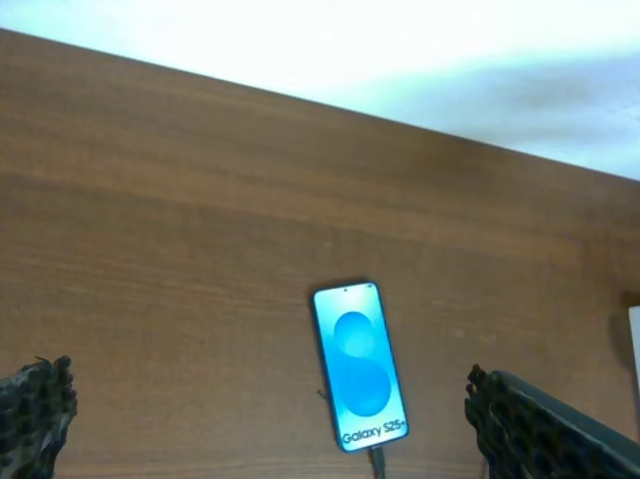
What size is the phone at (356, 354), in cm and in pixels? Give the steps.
Physical size ~ 15.7 cm
Endpoints: (343, 285), (374, 444)
Size in the image = sqrt((374 - 343)**2 + (444 - 285)**2) = 162 px
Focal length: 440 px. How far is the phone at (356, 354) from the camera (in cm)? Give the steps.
Depth = focal length * physical size / size in the image = 440 * 15.7 / 162 = 42.6 cm
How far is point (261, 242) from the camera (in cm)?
45.8
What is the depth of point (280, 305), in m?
0.447
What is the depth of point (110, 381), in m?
0.386
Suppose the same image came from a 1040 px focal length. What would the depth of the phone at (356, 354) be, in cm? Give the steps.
Depth = focal length * physical size / size in the image = 1040 * 15.7 / 162 = 100.8 cm
